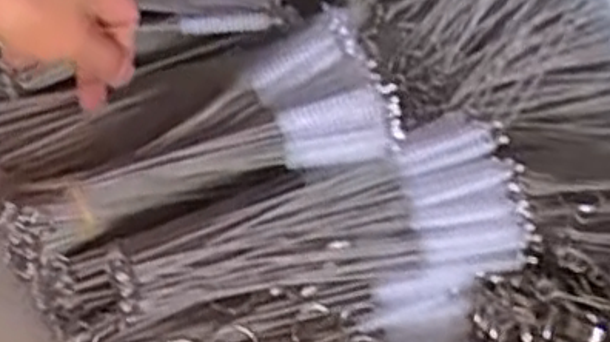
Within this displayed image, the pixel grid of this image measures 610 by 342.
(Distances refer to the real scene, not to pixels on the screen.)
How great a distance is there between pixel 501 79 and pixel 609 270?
0.181 m

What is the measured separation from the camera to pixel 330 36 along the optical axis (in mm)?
515

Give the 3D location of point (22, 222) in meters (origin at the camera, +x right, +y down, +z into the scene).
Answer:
(-0.139, 0.025, 0.459)

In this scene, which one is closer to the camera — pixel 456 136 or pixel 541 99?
pixel 456 136

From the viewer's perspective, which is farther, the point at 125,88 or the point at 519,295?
the point at 125,88

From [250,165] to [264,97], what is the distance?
1.59 inches

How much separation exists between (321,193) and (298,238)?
0.090 ft

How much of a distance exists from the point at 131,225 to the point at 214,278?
0.054 m

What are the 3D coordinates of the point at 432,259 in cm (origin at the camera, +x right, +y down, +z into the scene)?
(6.4, 4.5, 47.6)

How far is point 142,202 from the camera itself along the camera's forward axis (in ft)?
1.587

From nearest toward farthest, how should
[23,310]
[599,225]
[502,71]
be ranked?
[23,310]
[599,225]
[502,71]

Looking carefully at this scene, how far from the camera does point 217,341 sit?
0.448 metres

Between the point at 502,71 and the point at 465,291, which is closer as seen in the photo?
the point at 465,291

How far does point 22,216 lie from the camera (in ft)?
1.520

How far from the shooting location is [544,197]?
0.526m

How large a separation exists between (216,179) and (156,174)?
0.107 feet

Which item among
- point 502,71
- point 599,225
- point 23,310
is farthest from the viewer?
point 502,71

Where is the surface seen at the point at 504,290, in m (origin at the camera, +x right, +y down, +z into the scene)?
(0.102, 0.061, 0.484)

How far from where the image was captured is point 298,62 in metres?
0.510

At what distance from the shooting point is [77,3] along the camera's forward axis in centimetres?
48.6

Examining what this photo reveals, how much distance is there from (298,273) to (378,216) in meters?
0.049

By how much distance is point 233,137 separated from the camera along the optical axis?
0.485 metres

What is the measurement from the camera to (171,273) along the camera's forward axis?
17.94 inches
